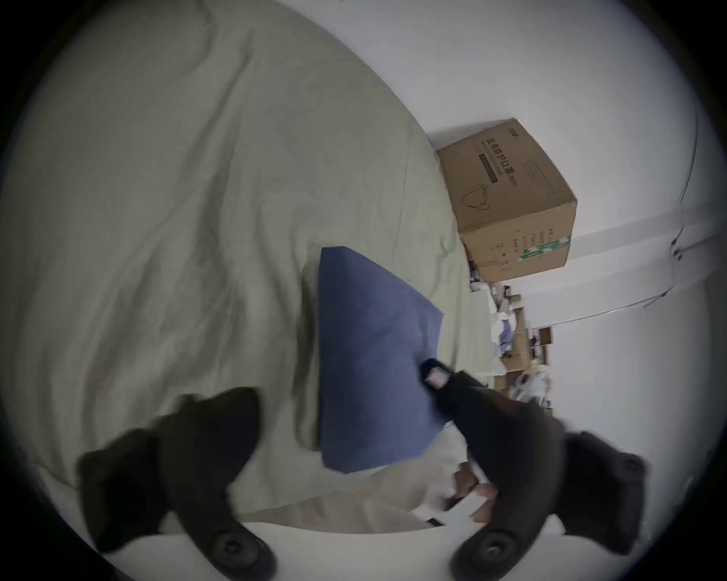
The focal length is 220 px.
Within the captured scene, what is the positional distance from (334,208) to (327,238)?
1.66 inches

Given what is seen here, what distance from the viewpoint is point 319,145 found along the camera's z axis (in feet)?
0.736

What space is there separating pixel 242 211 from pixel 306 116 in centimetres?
18.5

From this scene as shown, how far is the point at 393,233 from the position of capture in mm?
318

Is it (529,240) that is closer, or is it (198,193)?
(198,193)

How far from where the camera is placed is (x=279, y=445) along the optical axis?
0.122 meters

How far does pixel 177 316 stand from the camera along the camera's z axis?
3.72 inches

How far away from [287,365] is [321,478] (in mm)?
109

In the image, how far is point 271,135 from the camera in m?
0.170

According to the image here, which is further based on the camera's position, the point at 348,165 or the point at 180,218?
the point at 348,165

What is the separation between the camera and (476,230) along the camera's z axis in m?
0.718

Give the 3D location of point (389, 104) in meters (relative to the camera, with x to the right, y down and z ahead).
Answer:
(0.086, -0.620, 0.536)

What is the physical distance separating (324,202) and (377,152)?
224 millimetres

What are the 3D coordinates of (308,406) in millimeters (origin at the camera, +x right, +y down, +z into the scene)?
(-44, 90, 151)

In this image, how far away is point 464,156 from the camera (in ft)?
2.789

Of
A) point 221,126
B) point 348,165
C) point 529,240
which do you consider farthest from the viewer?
point 529,240

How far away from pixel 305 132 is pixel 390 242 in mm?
191

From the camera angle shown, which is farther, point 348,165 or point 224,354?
point 348,165

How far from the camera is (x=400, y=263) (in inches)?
12.26

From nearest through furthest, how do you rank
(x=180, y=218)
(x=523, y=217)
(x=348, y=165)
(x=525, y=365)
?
(x=180, y=218) → (x=348, y=165) → (x=523, y=217) → (x=525, y=365)

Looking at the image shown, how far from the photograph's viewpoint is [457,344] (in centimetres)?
46.4

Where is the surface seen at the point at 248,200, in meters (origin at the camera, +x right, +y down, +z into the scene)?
(-0.092, -0.073, 0.147)

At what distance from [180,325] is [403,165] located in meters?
0.502
